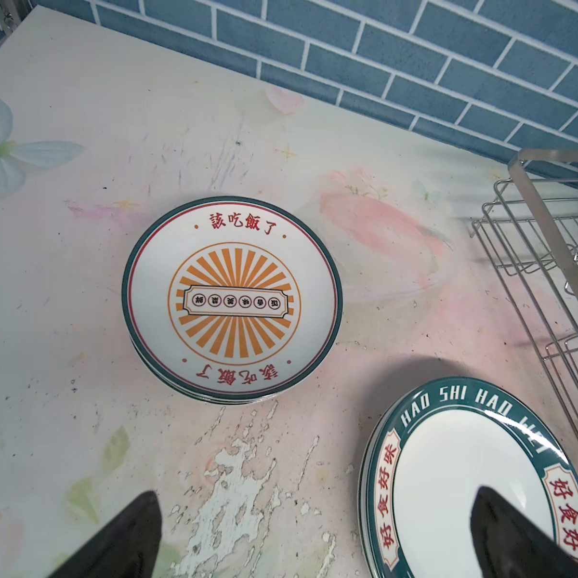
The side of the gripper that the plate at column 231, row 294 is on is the left.
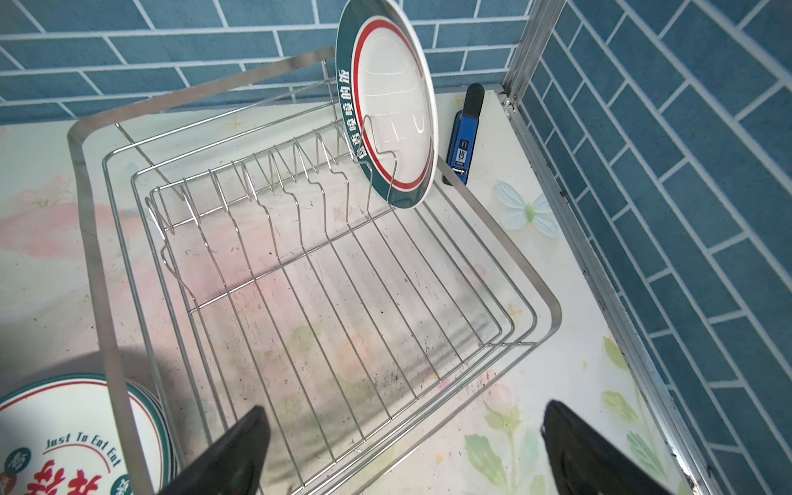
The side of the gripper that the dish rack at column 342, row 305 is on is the left.
